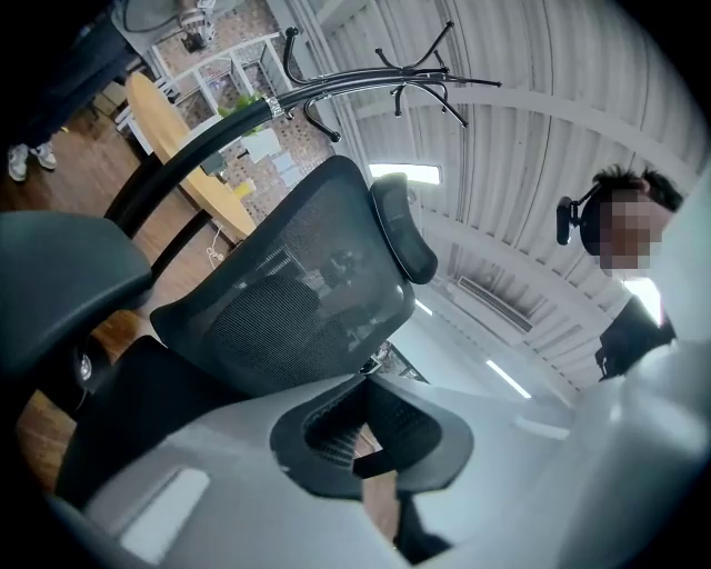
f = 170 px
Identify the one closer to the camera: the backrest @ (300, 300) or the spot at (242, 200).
The backrest @ (300, 300)
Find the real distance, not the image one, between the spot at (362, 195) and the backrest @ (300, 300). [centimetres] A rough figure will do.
~27cm
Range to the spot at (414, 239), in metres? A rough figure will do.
~0.48m
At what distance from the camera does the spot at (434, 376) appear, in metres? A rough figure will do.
~3.46m
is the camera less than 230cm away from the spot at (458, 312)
No
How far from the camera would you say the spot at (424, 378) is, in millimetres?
~3619mm
